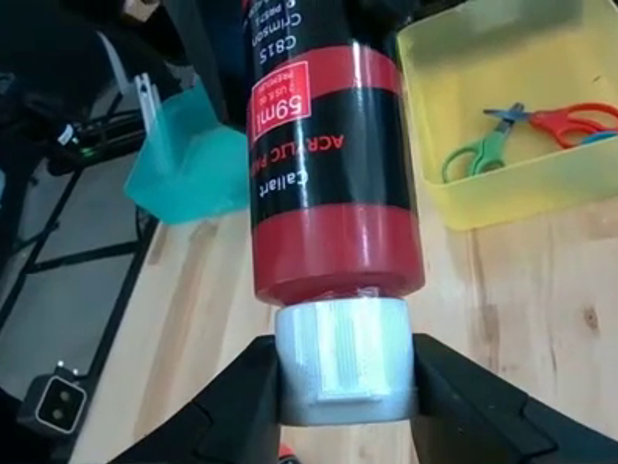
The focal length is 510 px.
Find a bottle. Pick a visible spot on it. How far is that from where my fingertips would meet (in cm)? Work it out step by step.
Where the fingertips would meet: pixel (354, 363), depth ≈ 10.9 cm
Bottle: pixel (337, 249), depth ≈ 8.6 cm
Ahead = object depth - fingertip depth = 8.6 - 10.9 = -2.3 cm
Right of the fingertips ≈ -0.5 cm
Down from the fingertips ≈ -2.3 cm
Total distance = √(ahead² + right² + down²) = √((-2.3)² + (-0.5)² + (-2.3)²) = 3.3 cm
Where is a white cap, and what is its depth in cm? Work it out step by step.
Position in the image: (344, 337)
Edge pixels: (280, 365), (412, 357)
Size in pixels = √((412 - 280)² + (365 - 357)²) = 132 px
True size ≈ 2.4 cm
Distance from the camera = focal length × true size / size in pixels = 510 × 2.4 / 132 = 9.3 cm
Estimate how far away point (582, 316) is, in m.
0.35
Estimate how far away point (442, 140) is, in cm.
51.5
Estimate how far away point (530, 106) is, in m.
0.49
